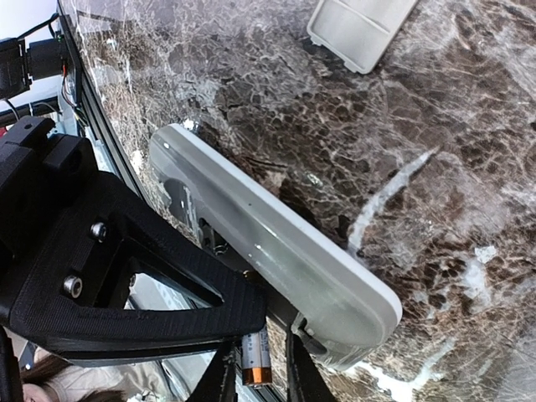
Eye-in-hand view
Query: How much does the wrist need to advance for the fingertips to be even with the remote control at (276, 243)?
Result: 1.3 cm.
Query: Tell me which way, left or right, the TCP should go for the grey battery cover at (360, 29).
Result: Right.
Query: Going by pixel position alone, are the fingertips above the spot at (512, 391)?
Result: Yes.
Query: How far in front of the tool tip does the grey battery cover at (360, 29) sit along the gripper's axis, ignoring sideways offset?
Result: 1.3 cm.
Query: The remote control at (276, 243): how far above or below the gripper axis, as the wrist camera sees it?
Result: 3.7 cm up.
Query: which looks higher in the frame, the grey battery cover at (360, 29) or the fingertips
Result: The grey battery cover at (360, 29).
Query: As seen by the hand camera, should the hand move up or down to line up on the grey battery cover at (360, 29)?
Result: Up.
